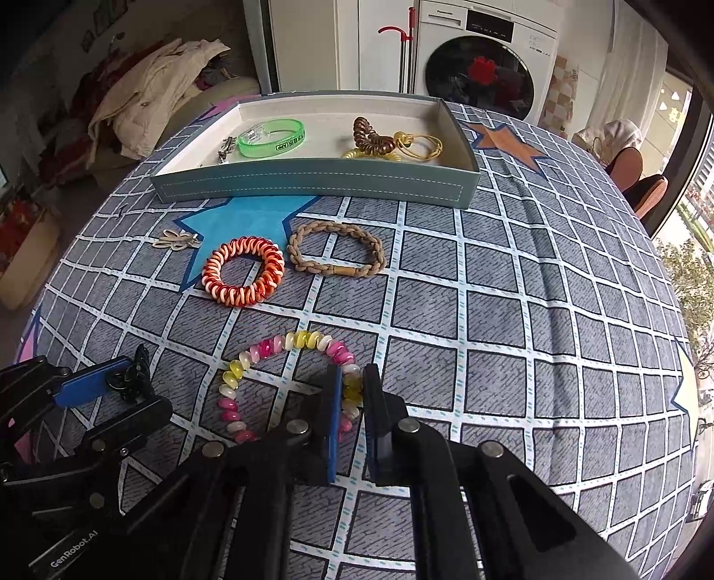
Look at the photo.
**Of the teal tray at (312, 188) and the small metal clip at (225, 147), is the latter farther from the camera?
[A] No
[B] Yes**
[B] Yes

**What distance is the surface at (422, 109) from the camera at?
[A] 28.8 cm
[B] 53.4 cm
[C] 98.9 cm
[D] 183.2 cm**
[A] 28.8 cm

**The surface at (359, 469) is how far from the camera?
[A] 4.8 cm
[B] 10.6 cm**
[B] 10.6 cm

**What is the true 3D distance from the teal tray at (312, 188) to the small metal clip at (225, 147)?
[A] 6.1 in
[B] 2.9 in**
[A] 6.1 in

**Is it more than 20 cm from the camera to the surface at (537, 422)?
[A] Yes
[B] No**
[B] No

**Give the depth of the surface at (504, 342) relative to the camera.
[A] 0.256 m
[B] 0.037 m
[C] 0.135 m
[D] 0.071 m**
[C] 0.135 m

